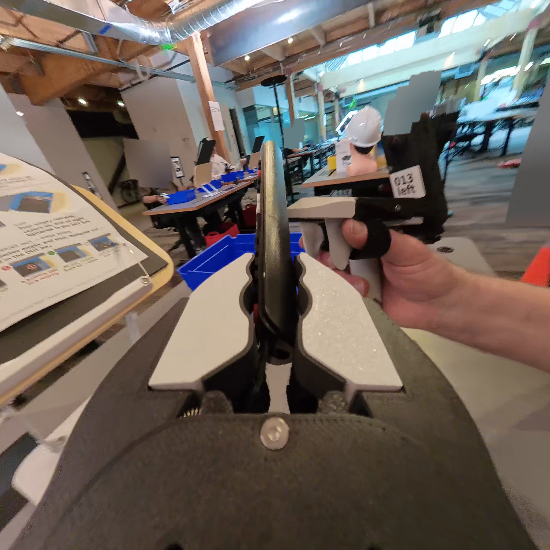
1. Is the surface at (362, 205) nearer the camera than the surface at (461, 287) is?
yep
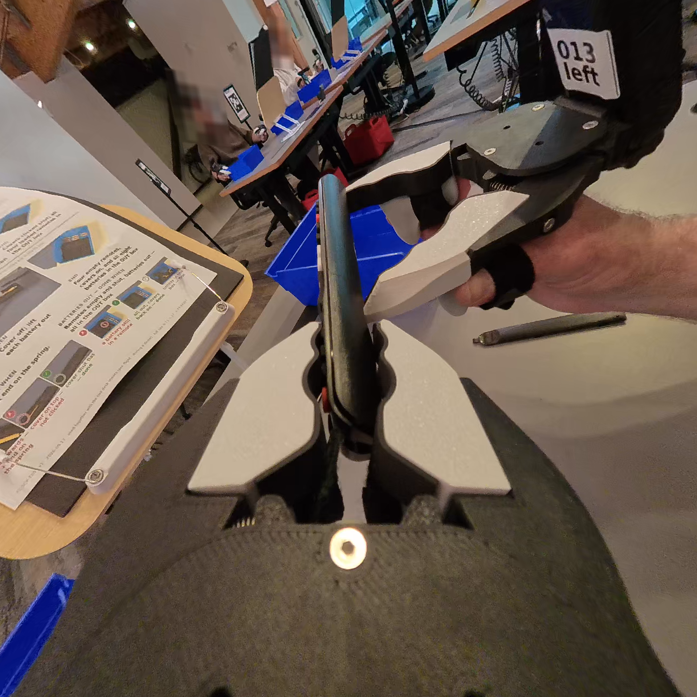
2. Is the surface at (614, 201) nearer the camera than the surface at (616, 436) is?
nope
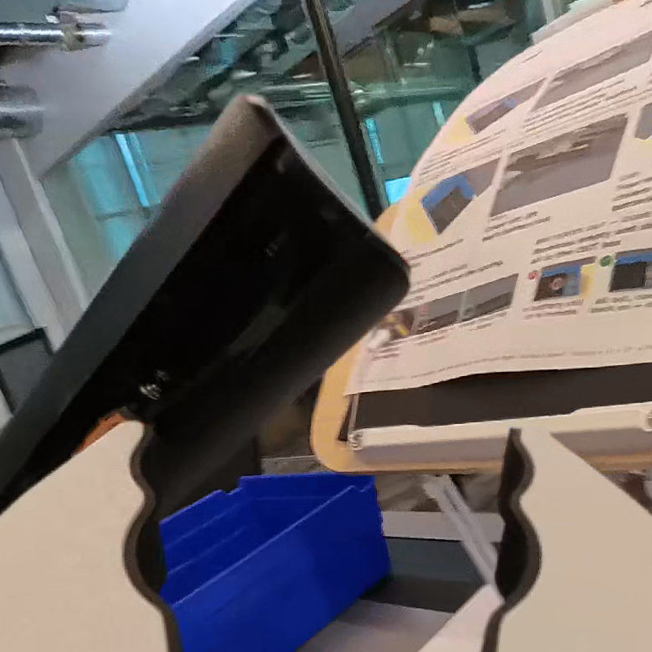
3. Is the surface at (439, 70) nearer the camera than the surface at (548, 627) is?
nope
